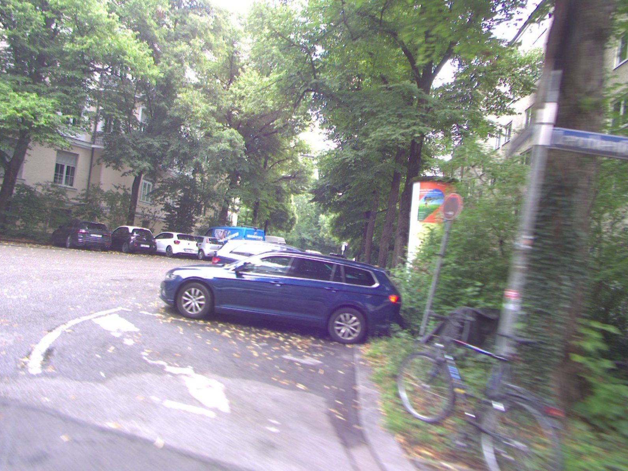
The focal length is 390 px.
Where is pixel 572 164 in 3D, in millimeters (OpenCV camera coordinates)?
(2485, -658, 3813)

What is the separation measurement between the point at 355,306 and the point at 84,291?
5.57 metres

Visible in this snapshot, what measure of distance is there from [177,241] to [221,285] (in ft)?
51.9

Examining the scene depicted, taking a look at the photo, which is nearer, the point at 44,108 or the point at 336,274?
the point at 336,274

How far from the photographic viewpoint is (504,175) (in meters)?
9.52

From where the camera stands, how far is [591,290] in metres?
3.80

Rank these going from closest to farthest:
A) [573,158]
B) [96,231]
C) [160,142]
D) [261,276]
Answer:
1. [573,158]
2. [261,276]
3. [96,231]
4. [160,142]

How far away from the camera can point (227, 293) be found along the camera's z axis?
687 cm

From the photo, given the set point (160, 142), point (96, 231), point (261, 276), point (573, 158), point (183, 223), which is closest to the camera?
point (573, 158)

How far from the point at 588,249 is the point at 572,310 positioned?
60 cm

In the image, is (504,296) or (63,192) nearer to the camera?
(504,296)

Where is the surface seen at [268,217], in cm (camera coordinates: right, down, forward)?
(-527, -204, 4479)

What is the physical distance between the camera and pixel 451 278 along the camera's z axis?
6569mm

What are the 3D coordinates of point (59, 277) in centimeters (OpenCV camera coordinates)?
(-590, 94, 879)

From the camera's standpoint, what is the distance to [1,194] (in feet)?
63.3

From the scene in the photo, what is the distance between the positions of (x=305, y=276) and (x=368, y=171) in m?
15.6

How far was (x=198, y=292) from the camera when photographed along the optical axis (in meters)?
6.91

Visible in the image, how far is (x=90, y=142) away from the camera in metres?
27.5

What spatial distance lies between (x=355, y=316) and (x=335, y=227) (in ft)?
143

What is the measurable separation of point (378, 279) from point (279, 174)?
148ft

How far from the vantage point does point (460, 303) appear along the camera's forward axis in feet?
21.5

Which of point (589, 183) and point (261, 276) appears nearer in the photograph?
point (589, 183)

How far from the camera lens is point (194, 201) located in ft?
85.8
